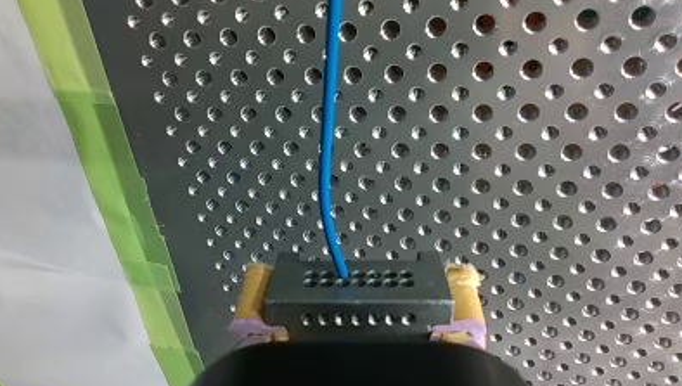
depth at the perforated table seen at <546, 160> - 24.8 cm
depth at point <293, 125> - 27.6 cm
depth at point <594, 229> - 26.1 cm
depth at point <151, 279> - 38.4 cm
